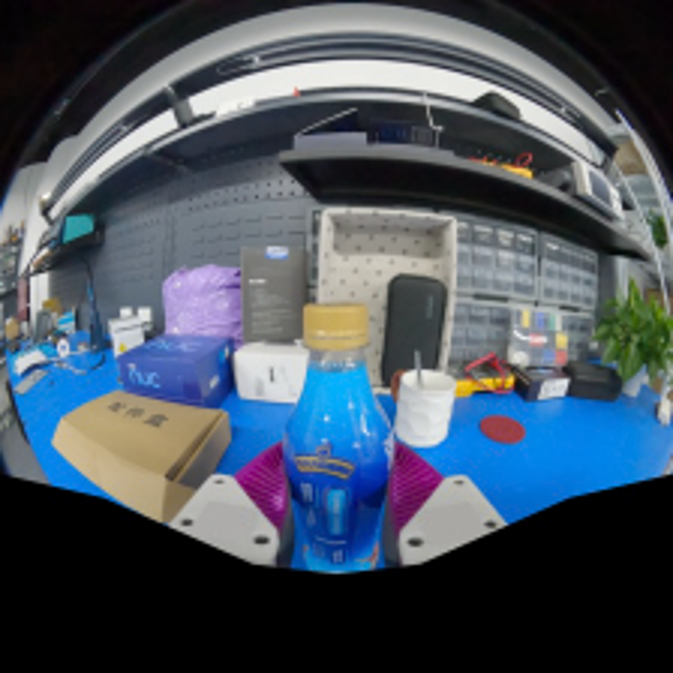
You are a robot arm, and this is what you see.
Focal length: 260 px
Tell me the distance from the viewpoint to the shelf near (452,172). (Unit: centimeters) That's 38.4 centimeters.
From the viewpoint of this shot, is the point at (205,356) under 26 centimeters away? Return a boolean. false
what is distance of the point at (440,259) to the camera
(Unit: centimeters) Looks like 49.8 centimeters.
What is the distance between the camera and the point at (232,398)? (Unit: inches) Estimated at 18.6 inches.
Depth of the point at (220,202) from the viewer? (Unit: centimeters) The camera is 70.4 centimeters from the point at (220,202).
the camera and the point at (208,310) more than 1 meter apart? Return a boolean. false
